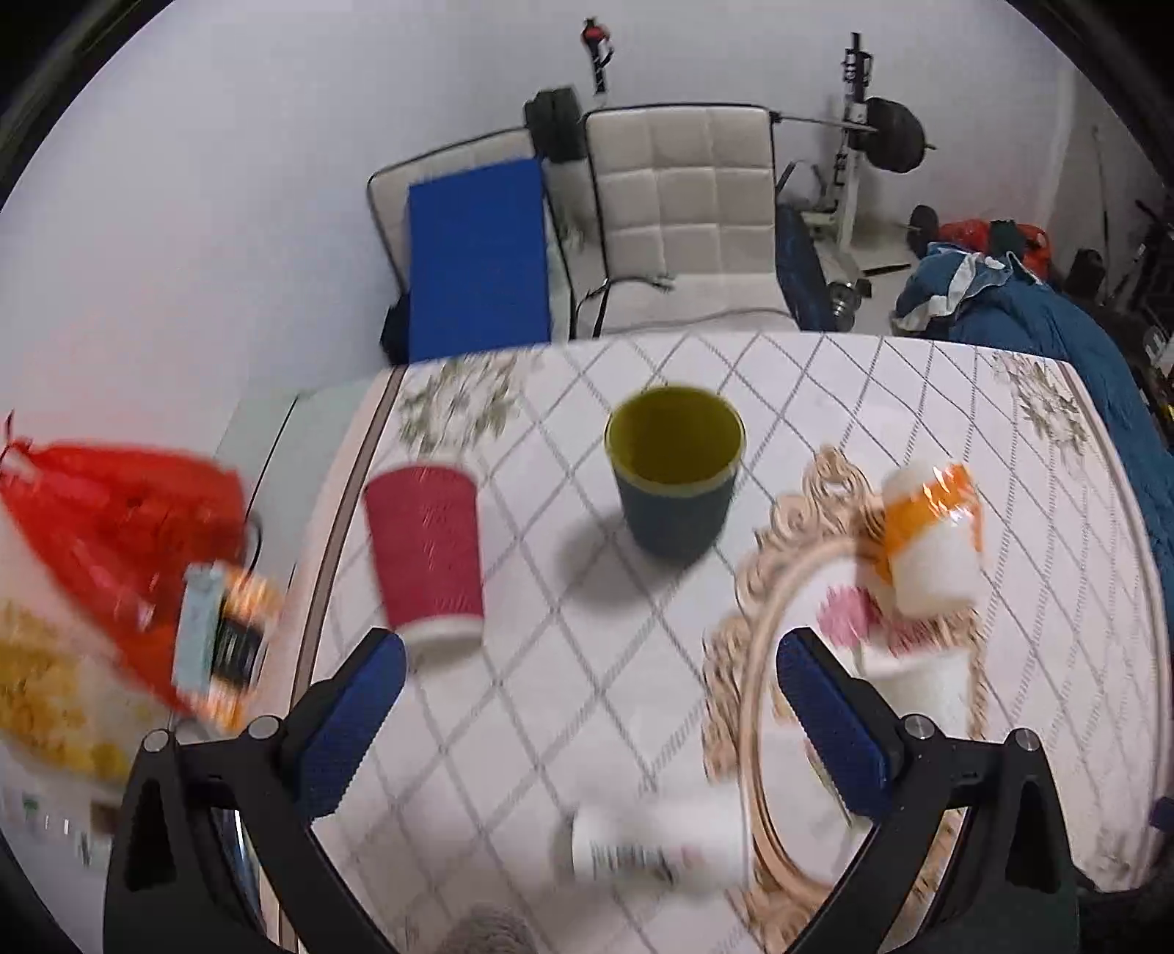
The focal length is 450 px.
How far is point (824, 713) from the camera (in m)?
0.086
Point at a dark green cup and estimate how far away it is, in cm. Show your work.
Position in the image: (674, 442)
Edge pixels: (608, 454), (733, 487)
Size in pixels = sqrt((733 - 608)^2 + (487 - 454)^2) = 129 px
Actual size: about 6.6 cm
Distance from the camera = focal length * actual size / size in pixels = 450 * 6.6 / 129 = 23.0 cm
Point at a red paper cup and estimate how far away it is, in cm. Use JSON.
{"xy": [422, 508], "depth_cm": 26.8}
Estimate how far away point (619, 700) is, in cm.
25.9
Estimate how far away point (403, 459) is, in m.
0.390
